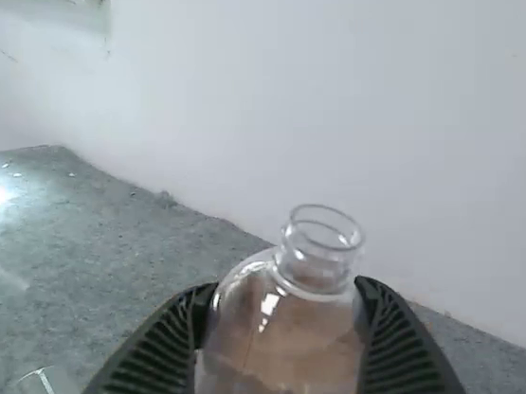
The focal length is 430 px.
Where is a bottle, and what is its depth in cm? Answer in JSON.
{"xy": [281, 352], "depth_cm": 11.0}
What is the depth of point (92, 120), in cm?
68.4
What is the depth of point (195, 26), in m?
0.54
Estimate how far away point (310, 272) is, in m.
0.11
